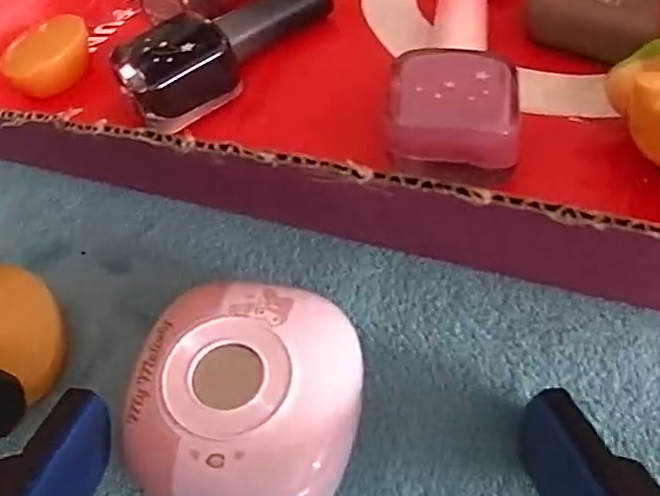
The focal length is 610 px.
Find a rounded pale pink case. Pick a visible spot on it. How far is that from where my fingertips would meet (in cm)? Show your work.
Where the fingertips would meet: pixel (316, 401), depth ≈ 12.9 cm
Rounded pale pink case: pixel (262, 461), depth ≈ 10.0 cm
Forward = object depth − fingertip depth = 10.0 − 12.9 = -2.9 cm
Right of the fingertips ≈ -1.0 cm
Down from the fingertips ≈ 0.3 cm
Total distance = √(forward² + right² + down²) = √((-2.9)² + (-1.0)² + 0.3²) = 3.1 cm
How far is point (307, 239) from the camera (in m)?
0.155
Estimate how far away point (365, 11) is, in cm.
20.9
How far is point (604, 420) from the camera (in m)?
0.112
